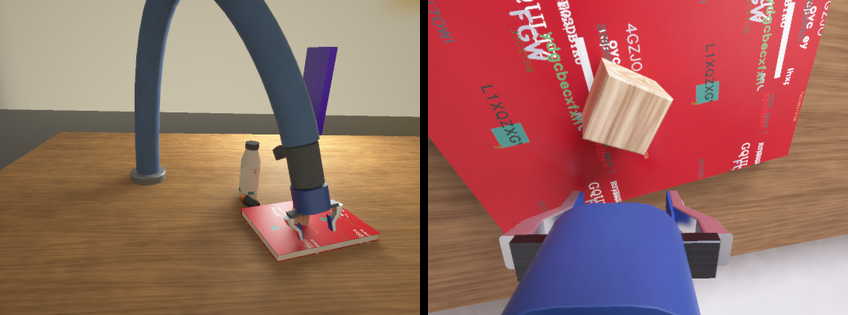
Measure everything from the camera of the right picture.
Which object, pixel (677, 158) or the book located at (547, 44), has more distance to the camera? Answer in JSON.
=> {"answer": "pixel (677, 158)"}
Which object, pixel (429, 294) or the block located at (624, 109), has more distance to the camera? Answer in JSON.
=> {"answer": "pixel (429, 294)"}
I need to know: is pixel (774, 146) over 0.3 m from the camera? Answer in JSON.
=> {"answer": false}
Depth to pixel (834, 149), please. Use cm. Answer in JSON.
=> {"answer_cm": 20.5}
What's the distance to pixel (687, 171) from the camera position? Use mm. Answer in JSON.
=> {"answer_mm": 159}
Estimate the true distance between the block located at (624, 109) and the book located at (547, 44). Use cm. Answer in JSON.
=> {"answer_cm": 4.6}
